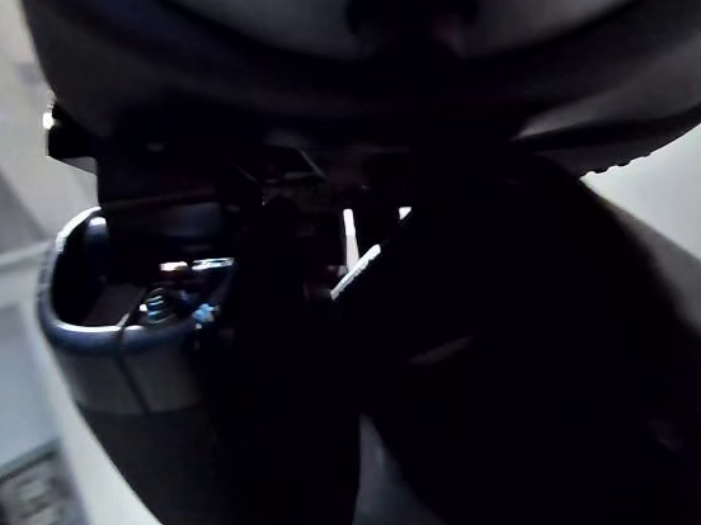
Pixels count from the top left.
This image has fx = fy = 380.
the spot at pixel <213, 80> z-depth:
4.8 cm
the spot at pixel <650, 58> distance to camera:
4.7 cm
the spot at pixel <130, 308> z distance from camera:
5.5 cm
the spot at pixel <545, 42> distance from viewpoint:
4.5 cm
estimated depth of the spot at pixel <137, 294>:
5.9 cm
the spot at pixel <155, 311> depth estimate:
5.2 cm
